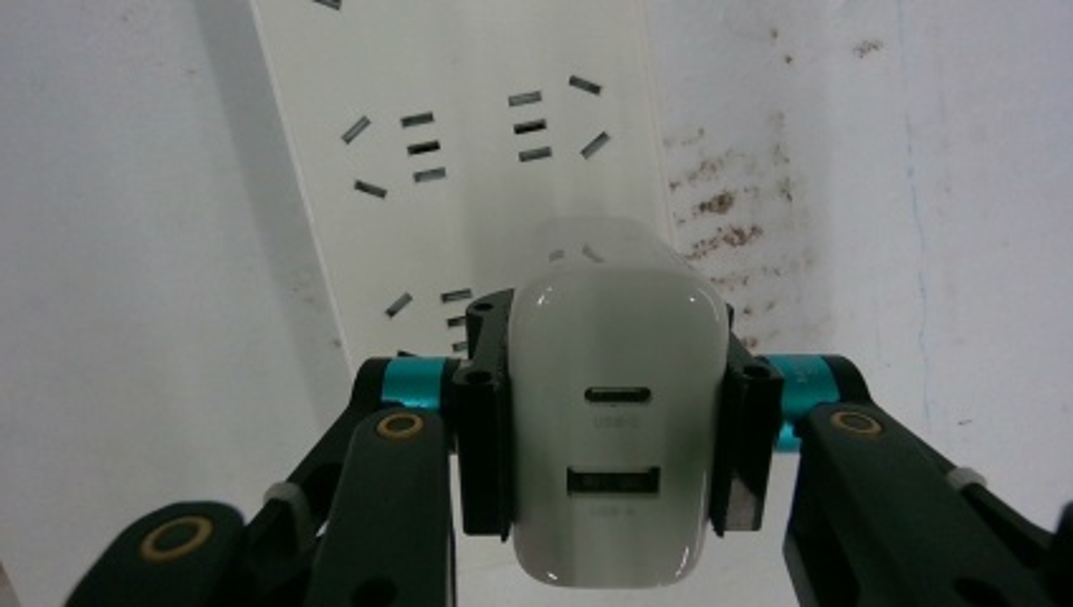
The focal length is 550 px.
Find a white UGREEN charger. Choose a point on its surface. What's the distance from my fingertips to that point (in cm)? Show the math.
Where the fingertips would meet: pixel (579, 335), depth ≈ 11.2 cm
White UGREEN charger: pixel (621, 330), depth ≈ 7.6 cm
Ahead = object depth - fingertip depth = 7.6 - 11.2 = -3.6 cm
Right of the fingertips ≈ 0.3 cm
Down from the fingertips ≈ -0.3 cm
Distance = √(ahead² + right² + down²) = √((-3.6)² + 0.3² + (-0.3)²) = 3.6 cm
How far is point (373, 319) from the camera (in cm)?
13.6
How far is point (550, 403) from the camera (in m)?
0.079
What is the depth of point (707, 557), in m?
0.185
